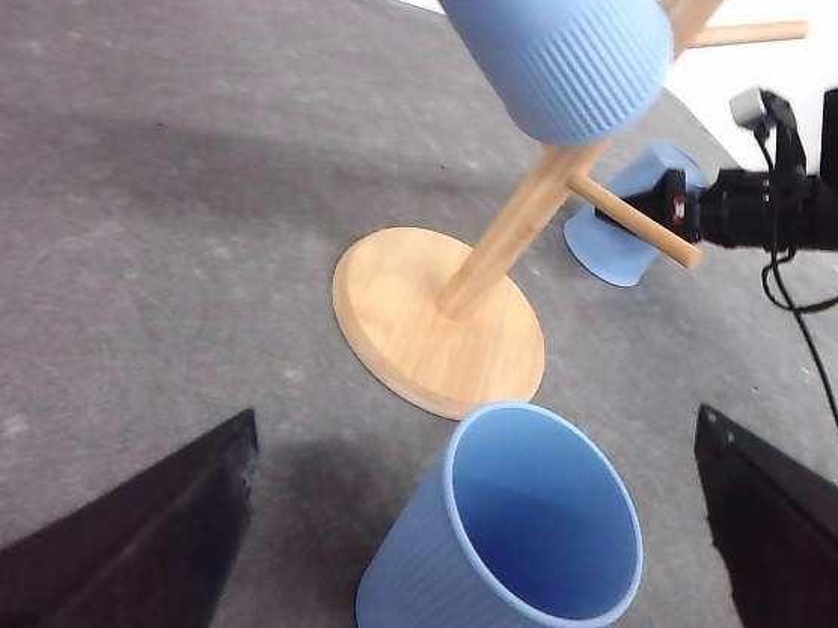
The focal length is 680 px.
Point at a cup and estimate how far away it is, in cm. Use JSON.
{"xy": [516, 533], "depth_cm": 30.7}
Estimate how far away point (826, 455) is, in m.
0.591
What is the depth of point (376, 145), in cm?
56.1
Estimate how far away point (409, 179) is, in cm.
55.0
